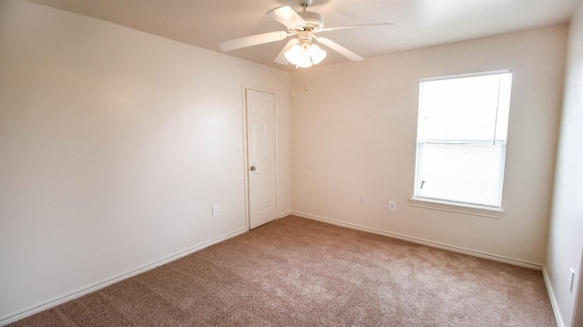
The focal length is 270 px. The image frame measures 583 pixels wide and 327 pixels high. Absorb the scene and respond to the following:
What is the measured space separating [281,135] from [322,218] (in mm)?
1507

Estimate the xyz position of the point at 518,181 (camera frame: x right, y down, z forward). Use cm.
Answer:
(235, 19, 276)

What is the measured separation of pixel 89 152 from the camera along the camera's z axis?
235 cm

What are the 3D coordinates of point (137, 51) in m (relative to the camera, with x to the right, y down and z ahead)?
(-1.51, -1.10, 2.61)

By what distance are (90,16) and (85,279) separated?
90.2 inches

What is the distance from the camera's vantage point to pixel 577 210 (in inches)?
70.8

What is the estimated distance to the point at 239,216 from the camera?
148 inches

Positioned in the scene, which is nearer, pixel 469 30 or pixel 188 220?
pixel 469 30

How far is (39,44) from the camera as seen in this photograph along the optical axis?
2.06 meters

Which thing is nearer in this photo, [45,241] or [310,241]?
[45,241]

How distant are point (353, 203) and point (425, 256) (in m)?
1.18

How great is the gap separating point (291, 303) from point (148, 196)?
1795 mm

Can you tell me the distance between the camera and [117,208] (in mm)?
2551

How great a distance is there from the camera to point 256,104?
3889 millimetres

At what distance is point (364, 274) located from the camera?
8.80 ft

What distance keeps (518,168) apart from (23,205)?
14.6 feet

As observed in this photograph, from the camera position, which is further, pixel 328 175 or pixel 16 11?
pixel 328 175

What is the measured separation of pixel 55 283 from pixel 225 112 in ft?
7.74

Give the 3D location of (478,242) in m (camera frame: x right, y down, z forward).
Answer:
(2.12, 0.90, 3.02)

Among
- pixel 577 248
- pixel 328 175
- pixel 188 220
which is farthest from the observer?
pixel 328 175

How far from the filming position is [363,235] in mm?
3707

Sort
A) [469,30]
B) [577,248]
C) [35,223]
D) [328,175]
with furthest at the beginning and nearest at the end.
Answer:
[328,175], [469,30], [35,223], [577,248]

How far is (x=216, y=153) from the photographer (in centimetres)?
342
